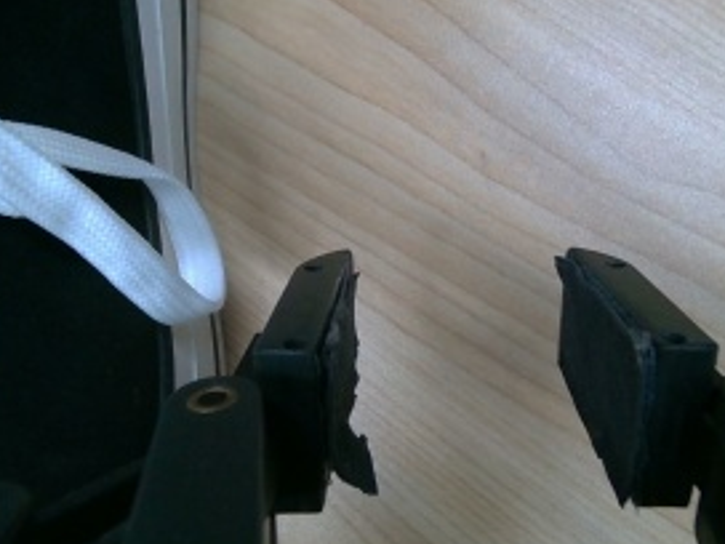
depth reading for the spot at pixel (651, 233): 0.139 metres
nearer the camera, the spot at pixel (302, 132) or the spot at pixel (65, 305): the spot at pixel (65, 305)
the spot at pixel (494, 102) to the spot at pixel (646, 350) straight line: 0.094 metres
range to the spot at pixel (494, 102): 0.145 metres
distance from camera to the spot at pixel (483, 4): 0.145 metres
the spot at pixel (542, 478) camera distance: 0.144 metres
